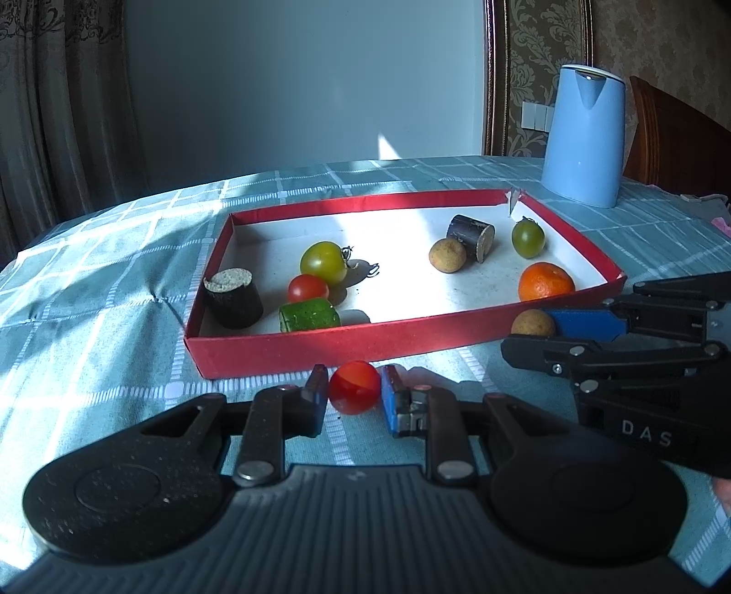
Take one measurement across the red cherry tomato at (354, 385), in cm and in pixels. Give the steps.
True span ≈ 2.3 cm
Edge pixels: (354, 361), (354, 414)
Apparent span = 414 − 361 = 53 px
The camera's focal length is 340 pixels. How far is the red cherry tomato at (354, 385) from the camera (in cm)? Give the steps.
Distance from the camera = focal length × true span / apparent span = 340 × 2.3 / 53 = 14.8 cm
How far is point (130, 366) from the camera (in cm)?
18.9
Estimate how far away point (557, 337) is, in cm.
13.9
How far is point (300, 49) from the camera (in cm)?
86.8
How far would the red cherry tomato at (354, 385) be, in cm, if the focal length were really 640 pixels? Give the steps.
Distance from the camera = focal length × true span / apparent span = 640 × 2.3 / 53 = 27.8 cm
